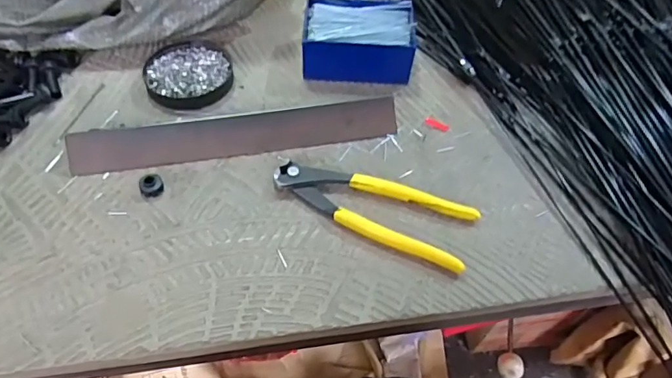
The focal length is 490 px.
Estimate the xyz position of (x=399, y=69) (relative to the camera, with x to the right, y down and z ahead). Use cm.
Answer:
(6.3, -11.9, 48.9)

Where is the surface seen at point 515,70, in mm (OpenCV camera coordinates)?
(180, -119, 494)

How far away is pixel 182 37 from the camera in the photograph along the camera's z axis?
0.515m

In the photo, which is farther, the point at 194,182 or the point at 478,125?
the point at 478,125

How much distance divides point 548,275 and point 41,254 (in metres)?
0.383

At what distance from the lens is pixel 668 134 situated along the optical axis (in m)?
0.418

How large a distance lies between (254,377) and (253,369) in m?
0.016

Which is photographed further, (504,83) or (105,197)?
(504,83)

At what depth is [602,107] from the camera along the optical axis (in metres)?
0.447

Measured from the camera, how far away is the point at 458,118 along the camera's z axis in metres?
0.474

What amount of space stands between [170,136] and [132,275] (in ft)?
0.420

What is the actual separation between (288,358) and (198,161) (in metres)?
0.689

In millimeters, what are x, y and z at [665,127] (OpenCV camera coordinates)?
(281, -52, 422)

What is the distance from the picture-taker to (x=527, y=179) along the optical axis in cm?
43.2

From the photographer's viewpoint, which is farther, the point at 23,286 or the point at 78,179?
the point at 78,179

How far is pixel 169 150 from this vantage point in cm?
42.4

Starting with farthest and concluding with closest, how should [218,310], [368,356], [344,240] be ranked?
[368,356] → [344,240] → [218,310]

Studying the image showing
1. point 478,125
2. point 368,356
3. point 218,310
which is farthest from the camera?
point 368,356

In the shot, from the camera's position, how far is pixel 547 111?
0.468m

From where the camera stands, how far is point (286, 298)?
1.151 ft

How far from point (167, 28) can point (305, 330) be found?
333mm

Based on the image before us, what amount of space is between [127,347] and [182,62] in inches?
11.29

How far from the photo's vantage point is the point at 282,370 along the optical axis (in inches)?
38.98
